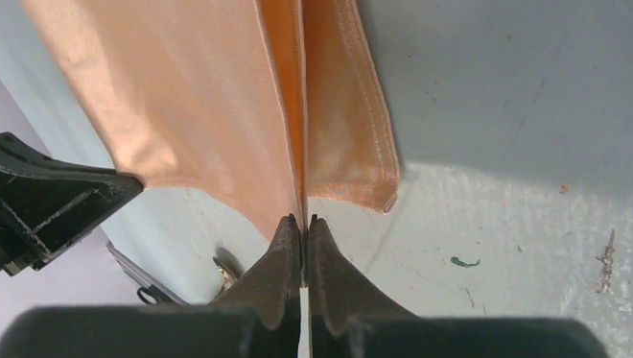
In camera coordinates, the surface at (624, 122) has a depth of 9 centimetres.
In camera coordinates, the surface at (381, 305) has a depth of 8 centimetres.
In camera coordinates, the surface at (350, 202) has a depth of 18 centimetres.
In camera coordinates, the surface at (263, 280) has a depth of 9 centimetres.
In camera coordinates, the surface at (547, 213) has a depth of 12 centimetres.
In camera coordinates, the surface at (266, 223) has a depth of 24 centimetres.
